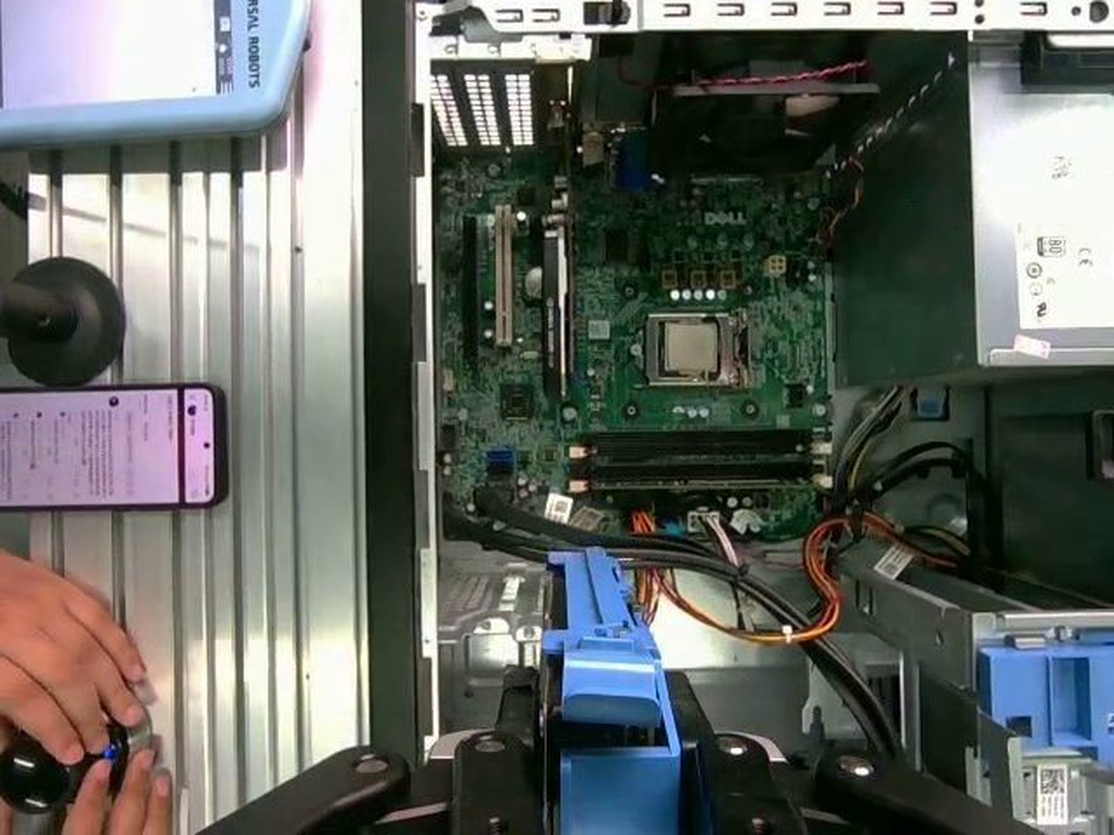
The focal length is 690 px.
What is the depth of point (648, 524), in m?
0.392
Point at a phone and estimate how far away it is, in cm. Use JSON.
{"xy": [98, 447], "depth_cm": 43.2}
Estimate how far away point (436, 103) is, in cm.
36.6
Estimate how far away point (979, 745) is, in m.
0.280
